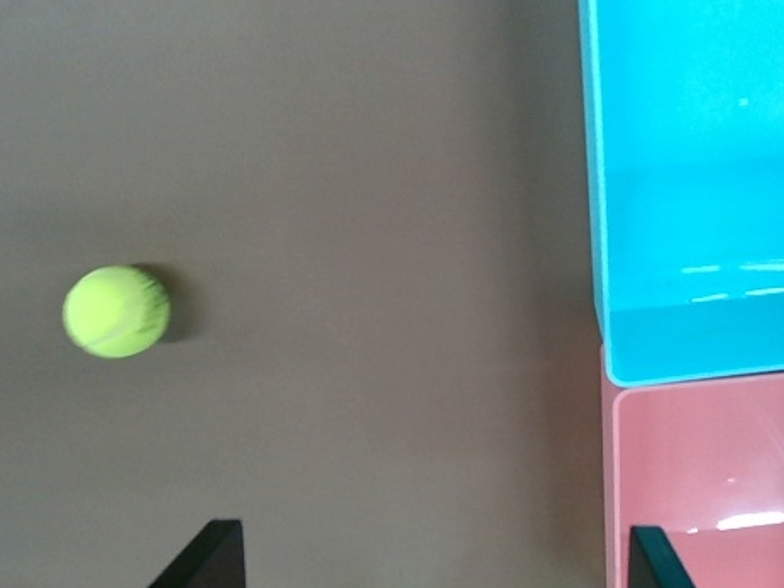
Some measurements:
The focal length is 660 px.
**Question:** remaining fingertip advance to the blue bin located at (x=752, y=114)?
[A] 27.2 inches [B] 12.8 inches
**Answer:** [B] 12.8 inches

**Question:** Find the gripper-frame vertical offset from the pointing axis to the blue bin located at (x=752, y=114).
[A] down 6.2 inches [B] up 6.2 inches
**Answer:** [B] up 6.2 inches

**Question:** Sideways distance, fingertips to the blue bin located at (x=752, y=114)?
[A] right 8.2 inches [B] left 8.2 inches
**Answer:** [A] right 8.2 inches

